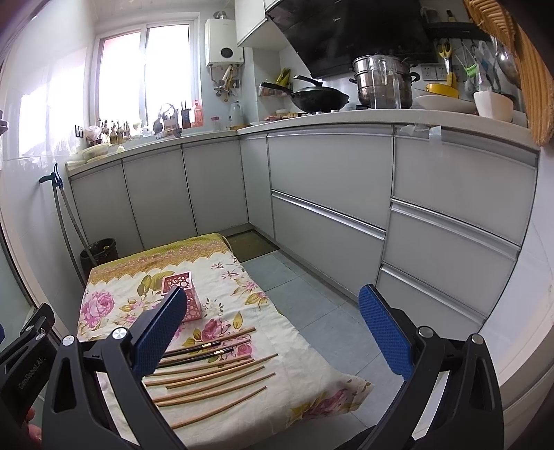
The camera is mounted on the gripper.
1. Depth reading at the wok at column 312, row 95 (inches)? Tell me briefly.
It's about 36.5 inches away.
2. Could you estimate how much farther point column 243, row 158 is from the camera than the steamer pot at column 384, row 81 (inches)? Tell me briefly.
Close to 35.5 inches.
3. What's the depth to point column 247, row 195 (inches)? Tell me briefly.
About 60.7 inches.
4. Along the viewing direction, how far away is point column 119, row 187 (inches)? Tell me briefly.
It's roughly 41.8 inches from the lens.
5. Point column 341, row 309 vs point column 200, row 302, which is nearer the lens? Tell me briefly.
Point column 200, row 302 is in front.
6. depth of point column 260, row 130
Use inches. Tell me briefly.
42.1 inches from the camera.
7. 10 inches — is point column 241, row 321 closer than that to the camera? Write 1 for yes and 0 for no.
0
